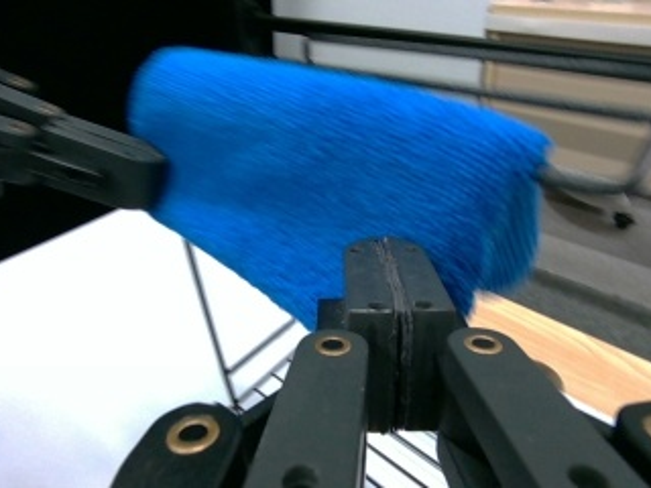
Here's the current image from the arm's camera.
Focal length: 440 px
- Which would the camera see as farther away: the spot at (617, 208) or the spot at (568, 303)?
- The spot at (617, 208)
- How much distance separates the camera from the towel at (348, 192)?
- Approx. 0.142 metres
- How far do you reckon the towel at (348, 192) is from the spot at (68, 78)?
- Approx. 1.424 metres
